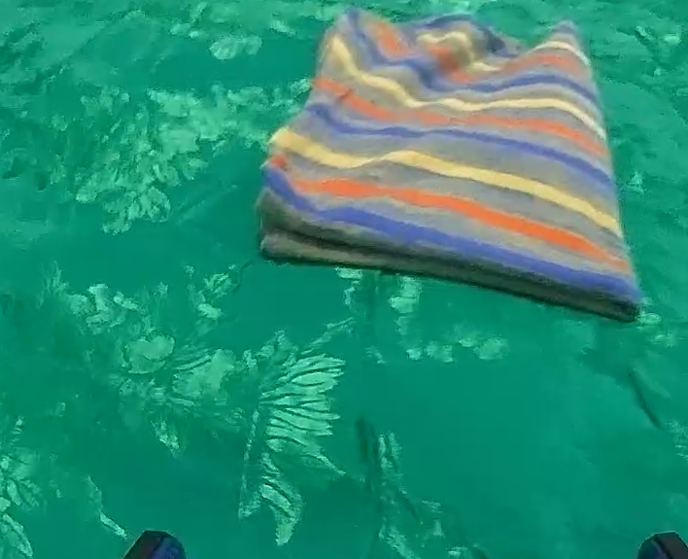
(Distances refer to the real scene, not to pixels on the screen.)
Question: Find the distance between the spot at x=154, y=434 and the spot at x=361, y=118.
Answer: 21.8 cm

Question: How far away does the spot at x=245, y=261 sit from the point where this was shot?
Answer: 27.7 cm

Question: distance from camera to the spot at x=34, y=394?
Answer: 21.9 cm

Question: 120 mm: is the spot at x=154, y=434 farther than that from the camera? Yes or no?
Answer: yes

